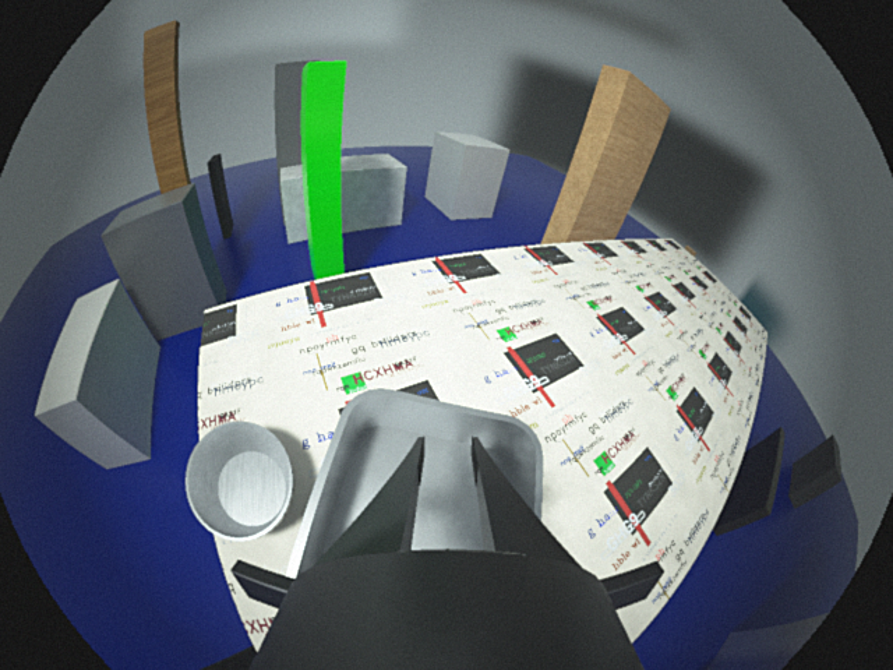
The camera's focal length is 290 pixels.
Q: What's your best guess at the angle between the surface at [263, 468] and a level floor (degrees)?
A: 0
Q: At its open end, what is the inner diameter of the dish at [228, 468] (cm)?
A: 11.0
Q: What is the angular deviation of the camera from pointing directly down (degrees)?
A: 43
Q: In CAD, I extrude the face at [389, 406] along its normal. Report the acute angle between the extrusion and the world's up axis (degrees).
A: 90
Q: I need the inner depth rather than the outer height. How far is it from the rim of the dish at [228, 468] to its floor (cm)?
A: 3.6
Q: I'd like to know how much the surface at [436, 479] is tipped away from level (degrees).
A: 0
